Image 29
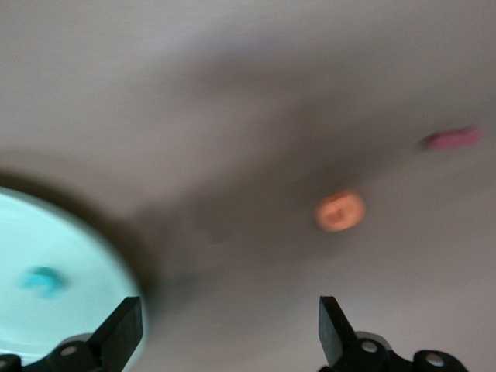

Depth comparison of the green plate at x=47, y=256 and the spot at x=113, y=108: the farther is the green plate at x=47, y=256.
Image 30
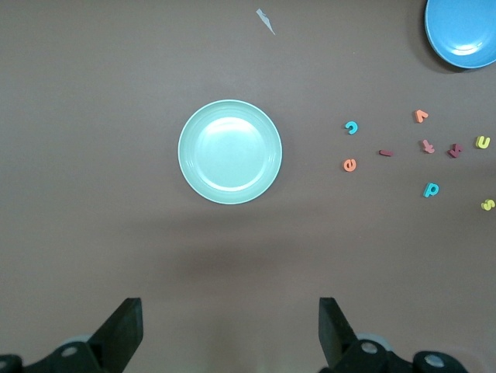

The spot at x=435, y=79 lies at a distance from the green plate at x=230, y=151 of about 17.4 inches.
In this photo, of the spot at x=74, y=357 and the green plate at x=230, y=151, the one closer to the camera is the spot at x=74, y=357.
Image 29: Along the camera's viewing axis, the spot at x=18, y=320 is 9.4 inches out.
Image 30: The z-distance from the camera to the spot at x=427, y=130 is 24.5 inches.
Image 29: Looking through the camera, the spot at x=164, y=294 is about 9.3 inches away.
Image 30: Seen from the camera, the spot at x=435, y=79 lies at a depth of 23.8 inches.
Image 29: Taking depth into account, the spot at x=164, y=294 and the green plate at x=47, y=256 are 3.5 inches apart.
